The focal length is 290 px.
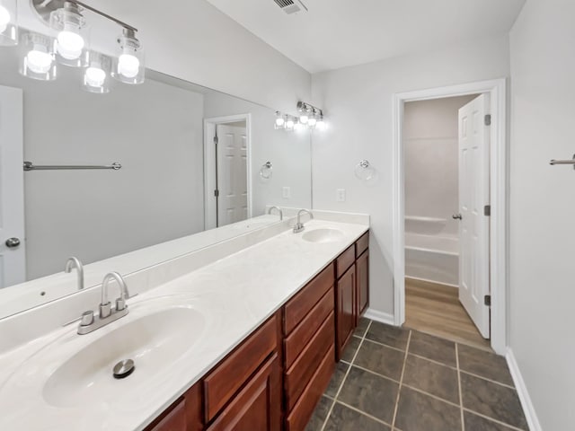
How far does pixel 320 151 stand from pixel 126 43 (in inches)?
73.2

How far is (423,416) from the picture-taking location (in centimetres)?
158

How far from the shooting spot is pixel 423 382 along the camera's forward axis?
182cm

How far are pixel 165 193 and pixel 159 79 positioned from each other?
1.77 feet

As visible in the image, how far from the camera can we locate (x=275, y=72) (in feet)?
7.32

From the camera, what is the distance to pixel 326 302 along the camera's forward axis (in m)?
1.69

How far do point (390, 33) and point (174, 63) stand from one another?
144cm

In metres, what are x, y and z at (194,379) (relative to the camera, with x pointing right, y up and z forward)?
(-0.24, -0.43, 0.75)

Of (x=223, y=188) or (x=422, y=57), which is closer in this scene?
(x=223, y=188)

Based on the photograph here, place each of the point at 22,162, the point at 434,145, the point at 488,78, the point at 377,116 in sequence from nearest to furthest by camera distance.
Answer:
the point at 22,162 < the point at 488,78 < the point at 377,116 < the point at 434,145

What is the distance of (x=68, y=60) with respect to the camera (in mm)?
1025

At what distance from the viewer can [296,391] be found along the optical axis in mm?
1337

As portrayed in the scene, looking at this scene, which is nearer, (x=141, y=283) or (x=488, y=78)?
(x=141, y=283)

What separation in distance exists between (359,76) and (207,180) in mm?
1700

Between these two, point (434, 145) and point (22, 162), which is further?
point (434, 145)

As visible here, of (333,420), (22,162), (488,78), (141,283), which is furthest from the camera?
(488,78)

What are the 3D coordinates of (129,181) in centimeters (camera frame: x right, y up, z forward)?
(-69, 15, 126)

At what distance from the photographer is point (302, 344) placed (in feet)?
4.57

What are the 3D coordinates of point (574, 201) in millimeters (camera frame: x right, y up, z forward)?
(1051, 51, 1054)

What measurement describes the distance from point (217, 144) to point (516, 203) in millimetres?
1905

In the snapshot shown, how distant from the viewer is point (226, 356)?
900 mm

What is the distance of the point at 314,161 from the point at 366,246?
935mm

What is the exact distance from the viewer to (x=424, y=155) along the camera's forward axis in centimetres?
393
